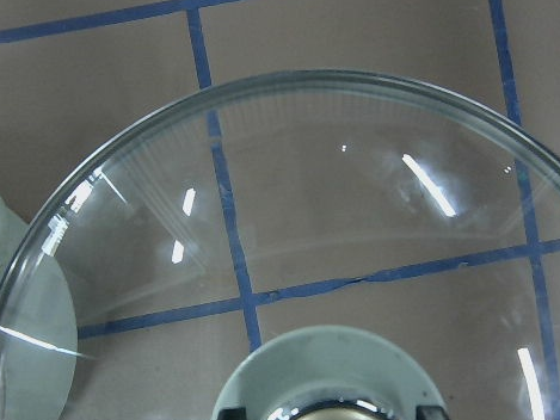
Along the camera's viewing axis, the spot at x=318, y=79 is 0.20 m out.
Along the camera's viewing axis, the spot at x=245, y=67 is 0.44 m out.
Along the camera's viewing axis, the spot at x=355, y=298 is 0.44 m out.
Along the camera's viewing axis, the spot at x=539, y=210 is 0.43 m out.
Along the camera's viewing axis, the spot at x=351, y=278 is 0.44 m out.
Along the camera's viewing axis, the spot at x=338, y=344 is 0.16 m out.
